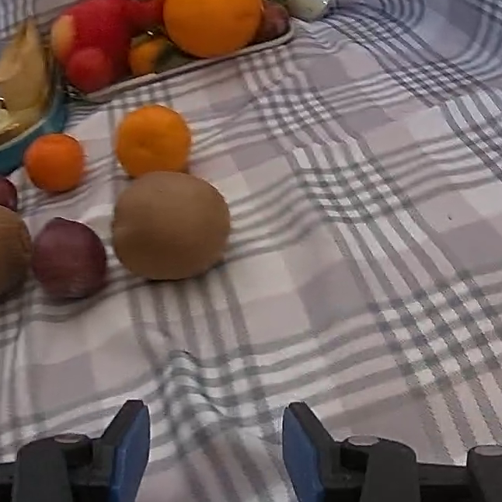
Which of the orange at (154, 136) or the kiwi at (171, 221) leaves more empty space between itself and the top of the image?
The kiwi.
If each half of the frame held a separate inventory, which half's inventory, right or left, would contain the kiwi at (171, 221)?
Left.
